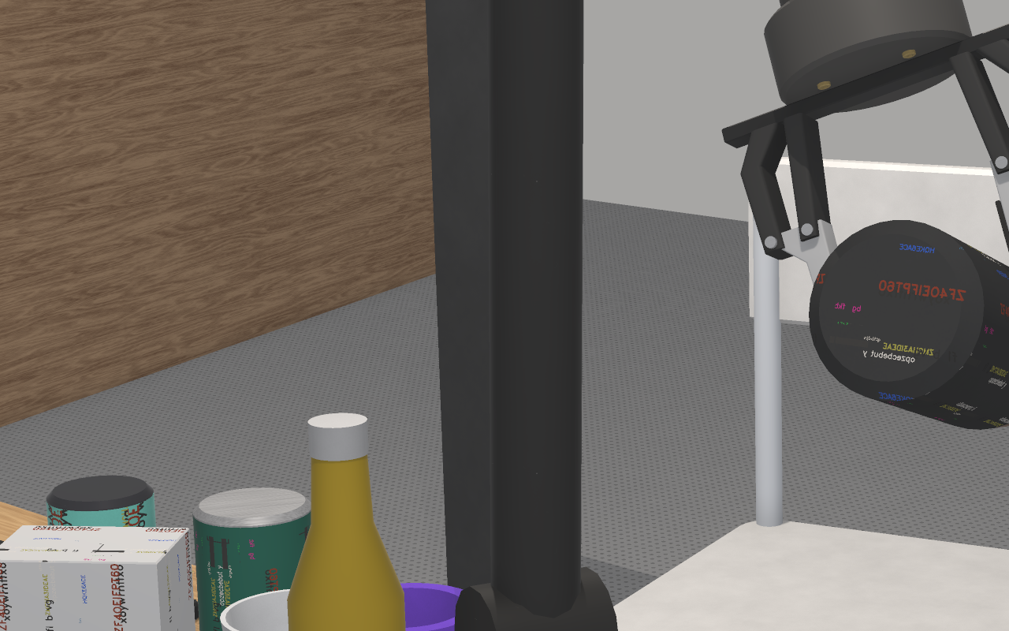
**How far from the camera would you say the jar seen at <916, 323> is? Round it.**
0.9 m

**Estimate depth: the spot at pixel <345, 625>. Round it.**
1.3 m

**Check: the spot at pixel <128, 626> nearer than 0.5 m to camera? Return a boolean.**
false

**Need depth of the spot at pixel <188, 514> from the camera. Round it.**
4.4 m

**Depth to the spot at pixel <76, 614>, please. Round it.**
1.3 m

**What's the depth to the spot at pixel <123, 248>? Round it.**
5.3 m

